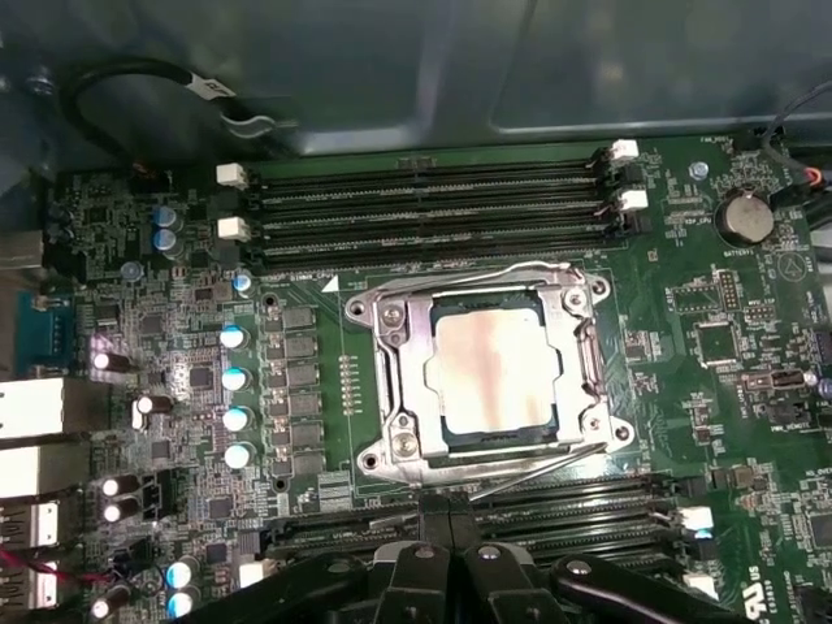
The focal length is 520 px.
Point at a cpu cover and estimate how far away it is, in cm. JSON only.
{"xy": [572, 341], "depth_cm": 19.1}
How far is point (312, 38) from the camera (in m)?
0.146
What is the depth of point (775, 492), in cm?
19.3
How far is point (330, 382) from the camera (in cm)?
18.8
